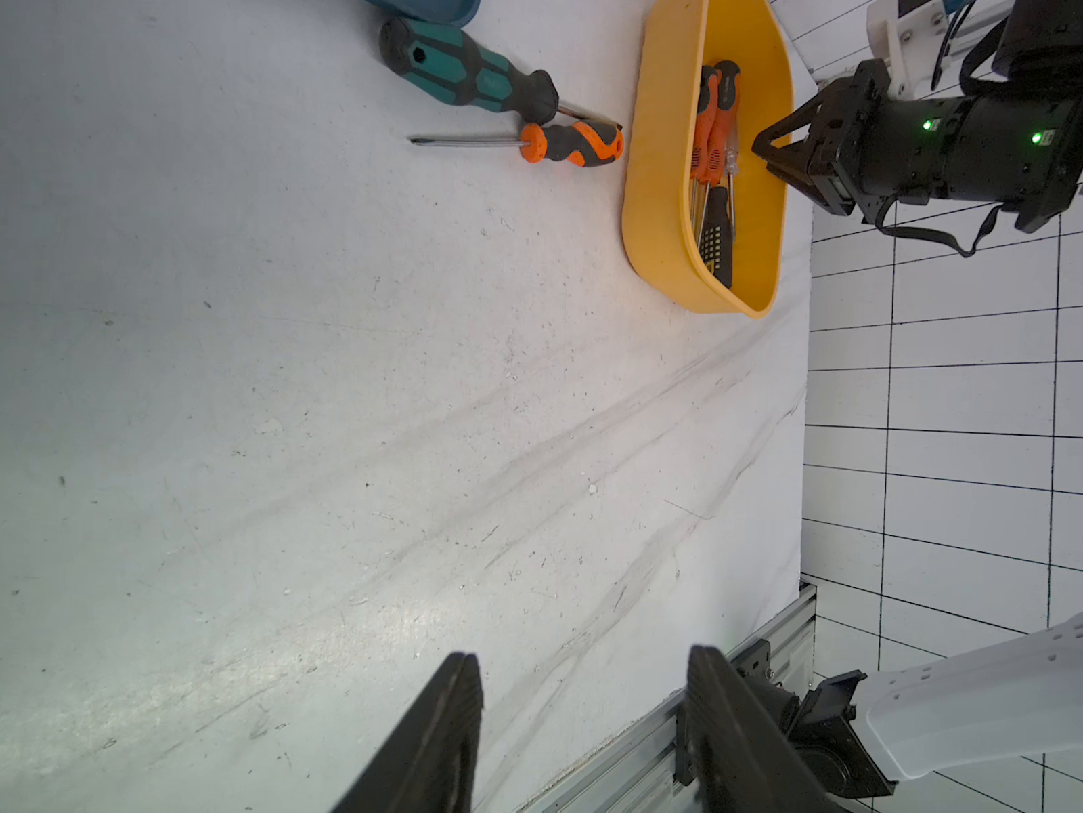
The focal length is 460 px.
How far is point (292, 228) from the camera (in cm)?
19.2
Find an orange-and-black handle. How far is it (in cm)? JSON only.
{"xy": [727, 89], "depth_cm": 39.8}
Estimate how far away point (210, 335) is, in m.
0.173
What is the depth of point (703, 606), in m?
0.469
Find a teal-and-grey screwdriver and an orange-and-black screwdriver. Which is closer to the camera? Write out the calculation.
Teal-and-grey screwdriver: pixel (434, 55), depth ≈ 20.7 cm
Orange-and-black screwdriver: pixel (583, 142), depth ≈ 28.7 cm
Compare the depths: 20.7 < 28.7
Closer: teal-and-grey screwdriver
